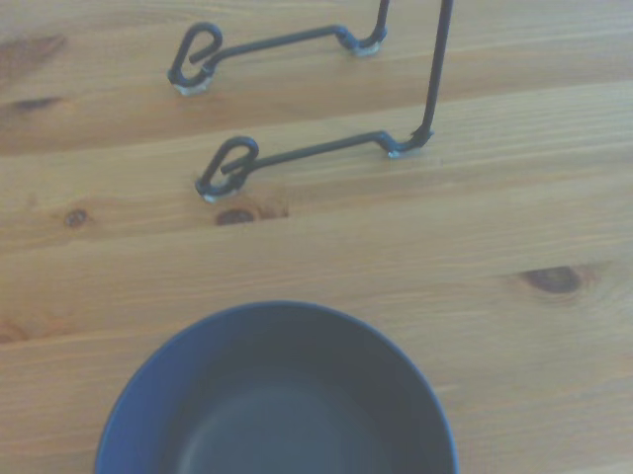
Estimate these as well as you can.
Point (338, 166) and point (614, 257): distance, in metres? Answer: 0.140 metres.
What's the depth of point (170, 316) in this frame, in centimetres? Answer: 28.0 centimetres.
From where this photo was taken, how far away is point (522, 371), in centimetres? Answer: 26.8 centimetres.
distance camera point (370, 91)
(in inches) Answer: 13.3 inches.
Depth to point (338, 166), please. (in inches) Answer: 12.5 inches.
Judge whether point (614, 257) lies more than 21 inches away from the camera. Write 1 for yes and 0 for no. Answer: 0
